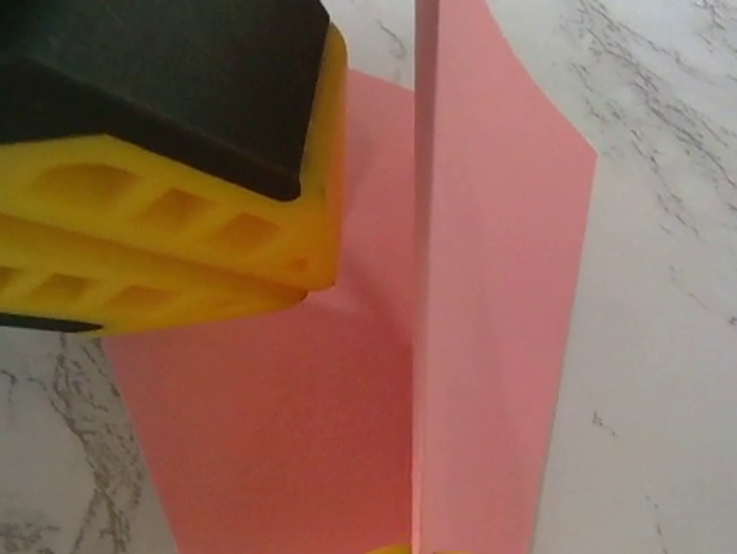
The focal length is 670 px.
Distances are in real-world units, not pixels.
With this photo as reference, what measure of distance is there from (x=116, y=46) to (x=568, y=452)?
0.368 feet

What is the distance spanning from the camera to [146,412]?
13.1 cm

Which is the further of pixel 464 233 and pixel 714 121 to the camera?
pixel 714 121

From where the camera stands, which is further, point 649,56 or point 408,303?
point 649,56

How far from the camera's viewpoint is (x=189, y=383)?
0.136m

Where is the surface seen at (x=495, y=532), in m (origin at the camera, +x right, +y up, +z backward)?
(0.024, -0.049, -0.123)

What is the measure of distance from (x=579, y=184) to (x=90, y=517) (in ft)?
0.467

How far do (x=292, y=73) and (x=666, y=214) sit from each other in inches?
5.12

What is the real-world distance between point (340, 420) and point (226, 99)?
0.251 ft

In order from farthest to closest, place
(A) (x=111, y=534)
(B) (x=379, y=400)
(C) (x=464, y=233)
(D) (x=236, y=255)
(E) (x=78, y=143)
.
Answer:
(C) (x=464, y=233) > (B) (x=379, y=400) > (A) (x=111, y=534) > (D) (x=236, y=255) > (E) (x=78, y=143)

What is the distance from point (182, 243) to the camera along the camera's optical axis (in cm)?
9.0

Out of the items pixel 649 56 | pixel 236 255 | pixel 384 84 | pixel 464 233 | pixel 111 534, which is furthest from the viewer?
pixel 649 56

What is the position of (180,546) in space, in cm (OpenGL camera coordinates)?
(-3.3, -4.8, -11.8)

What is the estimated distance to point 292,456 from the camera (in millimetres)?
129

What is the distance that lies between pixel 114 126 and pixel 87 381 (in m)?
0.082

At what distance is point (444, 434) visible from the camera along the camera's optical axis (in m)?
0.131

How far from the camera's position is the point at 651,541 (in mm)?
126

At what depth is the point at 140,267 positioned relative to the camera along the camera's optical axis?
0.320 feet

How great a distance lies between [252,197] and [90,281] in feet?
0.108

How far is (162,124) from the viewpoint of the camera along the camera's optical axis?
0.068 meters

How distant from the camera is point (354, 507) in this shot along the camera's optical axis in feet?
0.410

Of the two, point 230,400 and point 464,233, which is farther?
point 464,233

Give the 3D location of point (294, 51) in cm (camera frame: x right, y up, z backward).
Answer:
(-1.0, 2.9, -9.1)
